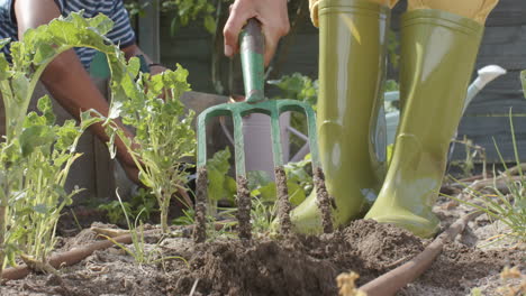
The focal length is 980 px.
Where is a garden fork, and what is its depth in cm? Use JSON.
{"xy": [274, 112], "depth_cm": 156.1}
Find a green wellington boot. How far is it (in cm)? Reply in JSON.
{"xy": [426, 114], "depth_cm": 168.5}
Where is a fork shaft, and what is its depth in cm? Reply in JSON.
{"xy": [253, 61], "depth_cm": 160.0}
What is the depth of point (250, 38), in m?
1.632
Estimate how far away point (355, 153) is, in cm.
178.1
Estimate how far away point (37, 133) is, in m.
1.196
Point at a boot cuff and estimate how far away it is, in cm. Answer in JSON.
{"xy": [442, 20], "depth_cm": 165.7}
